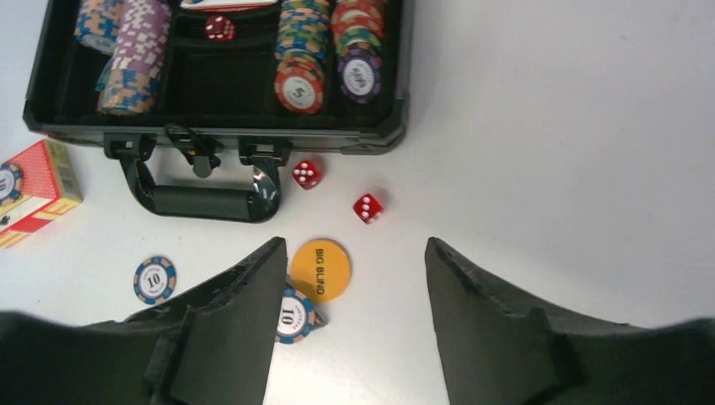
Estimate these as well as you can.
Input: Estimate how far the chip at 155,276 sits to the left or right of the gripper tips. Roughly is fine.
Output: Left 18 cm
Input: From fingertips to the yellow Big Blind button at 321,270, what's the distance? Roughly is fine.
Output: Approximately 14 cm
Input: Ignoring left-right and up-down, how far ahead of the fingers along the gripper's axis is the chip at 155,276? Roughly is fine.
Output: Approximately 7 cm
